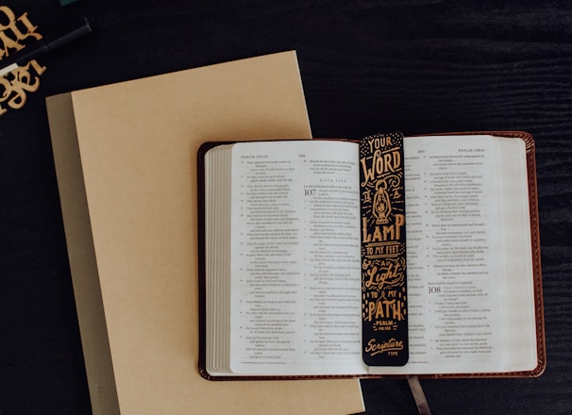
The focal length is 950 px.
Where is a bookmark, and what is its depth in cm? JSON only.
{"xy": [382, 250], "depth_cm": 64.8}
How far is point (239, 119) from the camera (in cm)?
68.6
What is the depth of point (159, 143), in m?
0.685
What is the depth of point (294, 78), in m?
0.690
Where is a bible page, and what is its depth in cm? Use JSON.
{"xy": [457, 257], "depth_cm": 64.7}
